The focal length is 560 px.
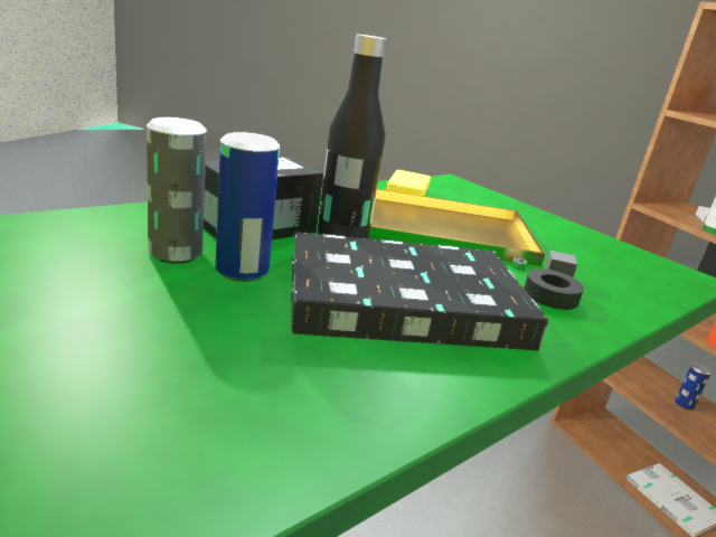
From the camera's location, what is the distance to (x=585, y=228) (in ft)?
2.842

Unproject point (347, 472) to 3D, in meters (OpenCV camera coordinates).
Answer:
(-0.006, 0.123, 0.337)

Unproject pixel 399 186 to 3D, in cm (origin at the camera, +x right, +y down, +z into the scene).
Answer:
(6.4, -12.5, 85.0)

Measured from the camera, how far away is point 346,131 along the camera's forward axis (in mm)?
569

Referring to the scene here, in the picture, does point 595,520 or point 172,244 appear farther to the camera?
point 595,520

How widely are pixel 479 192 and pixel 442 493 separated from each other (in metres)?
0.990

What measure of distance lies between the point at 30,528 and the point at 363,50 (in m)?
0.468

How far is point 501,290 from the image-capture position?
53.3 centimetres

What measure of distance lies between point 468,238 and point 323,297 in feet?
1.072

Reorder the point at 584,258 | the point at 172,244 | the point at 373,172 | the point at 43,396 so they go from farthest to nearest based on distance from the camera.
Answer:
1. the point at 584,258
2. the point at 373,172
3. the point at 172,244
4. the point at 43,396

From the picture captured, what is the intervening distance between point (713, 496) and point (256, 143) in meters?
1.883

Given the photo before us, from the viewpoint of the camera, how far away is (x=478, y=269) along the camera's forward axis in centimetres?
57.2

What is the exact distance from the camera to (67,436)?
0.331m

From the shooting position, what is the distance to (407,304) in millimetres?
477

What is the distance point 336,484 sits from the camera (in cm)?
32.7

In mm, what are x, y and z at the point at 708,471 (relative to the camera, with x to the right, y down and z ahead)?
(1154, 668, 1845)

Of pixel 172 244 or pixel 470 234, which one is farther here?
pixel 470 234

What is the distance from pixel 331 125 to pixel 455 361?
0.278 m

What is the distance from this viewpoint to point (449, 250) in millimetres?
609

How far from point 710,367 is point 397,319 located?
256.4 cm

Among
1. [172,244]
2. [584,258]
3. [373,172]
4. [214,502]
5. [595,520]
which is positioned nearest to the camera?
[214,502]

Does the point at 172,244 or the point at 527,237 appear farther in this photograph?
the point at 527,237

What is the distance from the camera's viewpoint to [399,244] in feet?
1.979
